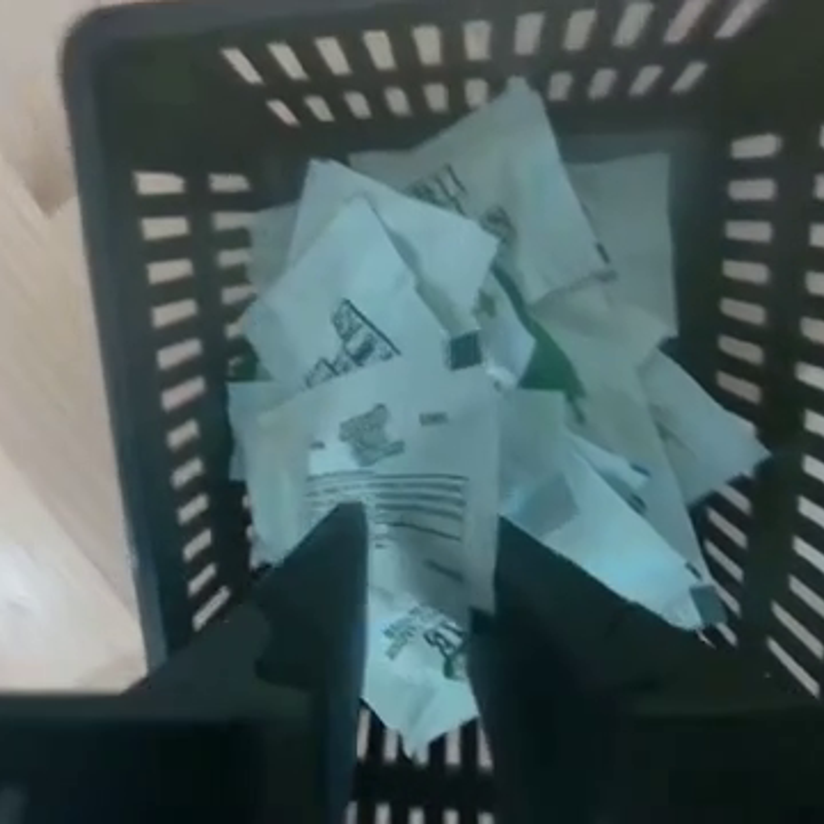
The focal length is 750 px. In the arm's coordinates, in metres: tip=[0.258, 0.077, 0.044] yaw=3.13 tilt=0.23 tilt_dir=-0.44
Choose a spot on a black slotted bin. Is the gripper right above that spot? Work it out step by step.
Black slotted bin: at (804, 99)
Where the gripper would land: (437, 427)
Error right in the picture: about 0.054 m
Error up in the picture: about 0.062 m
Picture right, in the arm's axes = (cos(yaw), sin(yaw)) = (cos(3.13), sin(3.13)) = (-1.000, 0.012)
Picture up, in the arm's axes = (-sin(yaw), cos(yaw)) = (-0.012, -1.000)
Move = error right * picture right + error up * picture up = 0.054 * (-1.000, 0.012) + 0.062 * (-0.012, -1.000) = (-0.055, -0.061) m
Goal = tip + move = (0.258, 0.077) + (-0.055, -0.061) = (0.203, 0.016) m
Length of the move = sqrt((-0.055)^2 + (-0.061)^2) = 0.082 m
Lined up (within 0.02 m)? 0.082 >= 0.02, so no
